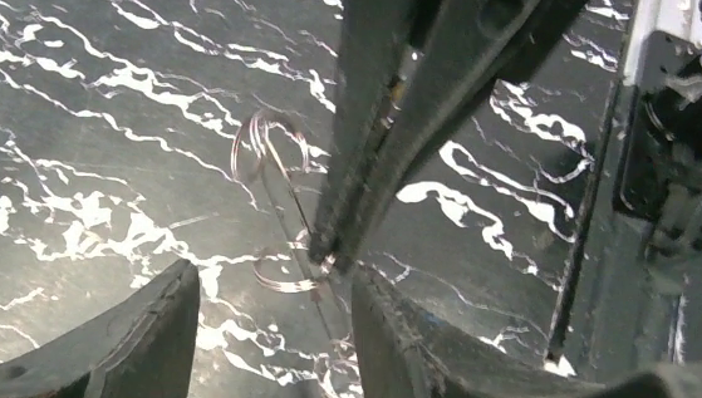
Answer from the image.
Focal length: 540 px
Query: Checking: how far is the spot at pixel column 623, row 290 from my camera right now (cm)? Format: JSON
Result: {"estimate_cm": 36.4}
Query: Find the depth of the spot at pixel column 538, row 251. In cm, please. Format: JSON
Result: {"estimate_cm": 36.1}
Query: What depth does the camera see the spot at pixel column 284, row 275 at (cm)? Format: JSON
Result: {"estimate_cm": 31.3}
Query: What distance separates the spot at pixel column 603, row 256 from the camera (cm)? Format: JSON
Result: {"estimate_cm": 37.3}
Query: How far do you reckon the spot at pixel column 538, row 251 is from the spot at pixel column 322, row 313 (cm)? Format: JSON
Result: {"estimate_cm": 14.8}
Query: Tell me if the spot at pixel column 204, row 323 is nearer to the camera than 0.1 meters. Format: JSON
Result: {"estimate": false}
